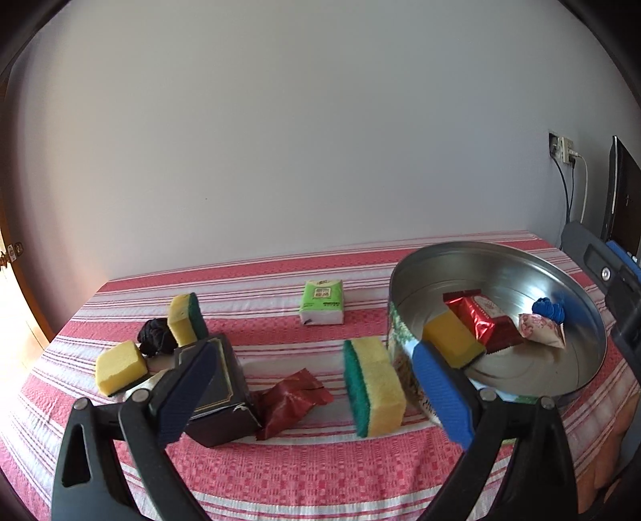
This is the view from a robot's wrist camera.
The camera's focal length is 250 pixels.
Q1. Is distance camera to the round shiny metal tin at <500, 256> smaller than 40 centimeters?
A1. Yes

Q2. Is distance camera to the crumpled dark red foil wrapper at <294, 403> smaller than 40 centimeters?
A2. Yes

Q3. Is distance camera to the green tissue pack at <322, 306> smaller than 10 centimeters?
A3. No

